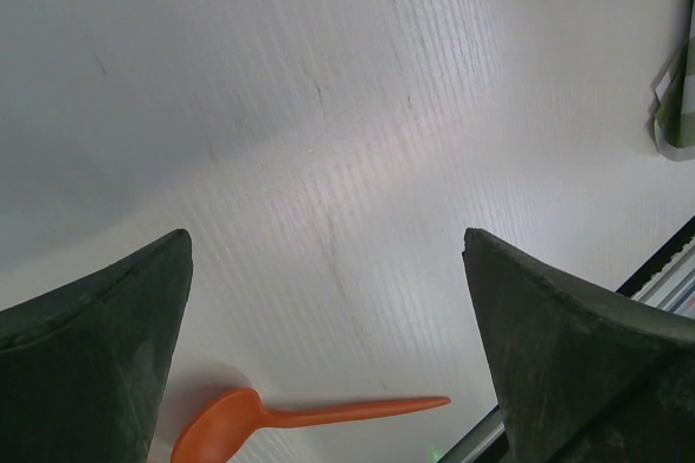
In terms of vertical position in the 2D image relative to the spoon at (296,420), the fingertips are further up.
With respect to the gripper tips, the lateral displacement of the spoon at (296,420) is 0.6 in left.
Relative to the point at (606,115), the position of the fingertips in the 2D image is lower.
